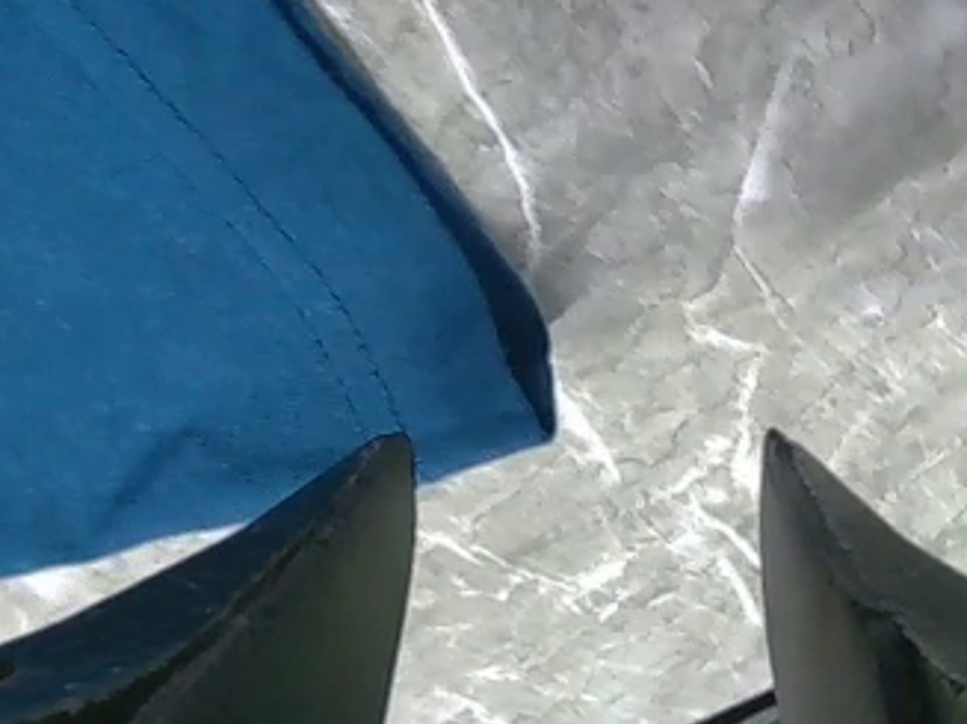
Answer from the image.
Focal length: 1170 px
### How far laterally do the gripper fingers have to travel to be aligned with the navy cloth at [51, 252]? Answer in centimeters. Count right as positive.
-7.2

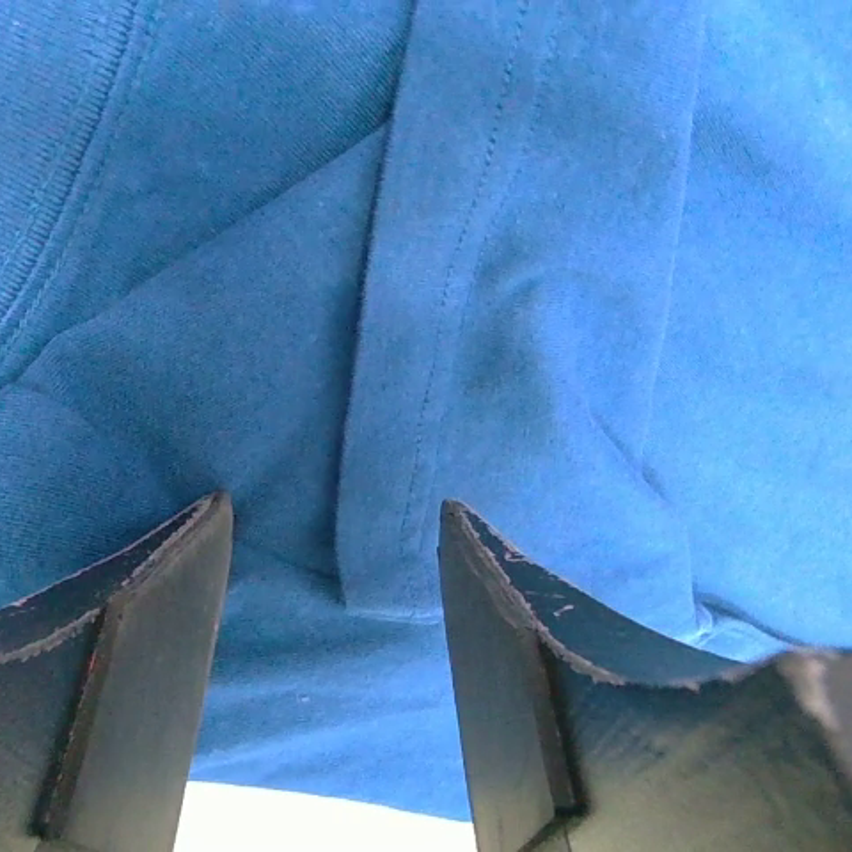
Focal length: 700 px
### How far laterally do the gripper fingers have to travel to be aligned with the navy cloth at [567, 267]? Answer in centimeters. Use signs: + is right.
5.1

